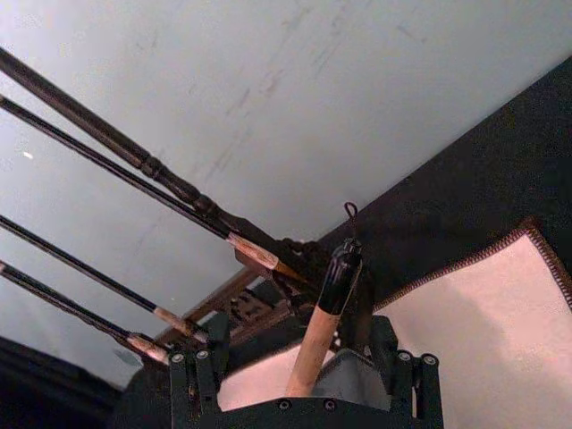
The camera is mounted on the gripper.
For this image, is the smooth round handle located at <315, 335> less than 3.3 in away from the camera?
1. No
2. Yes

1

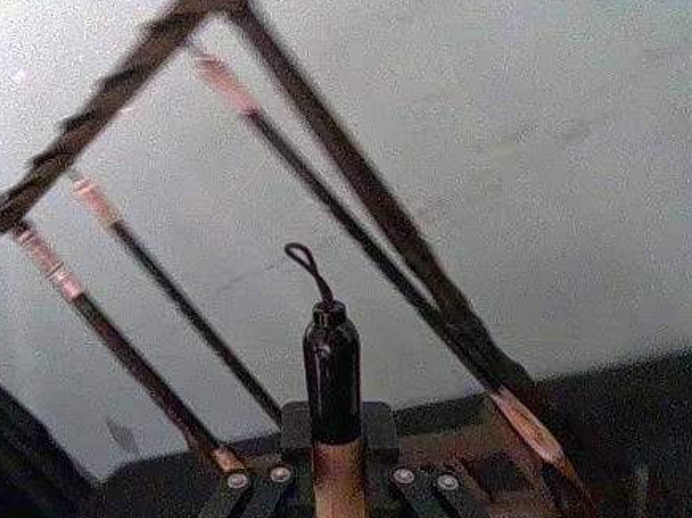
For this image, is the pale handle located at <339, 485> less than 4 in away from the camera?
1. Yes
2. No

2

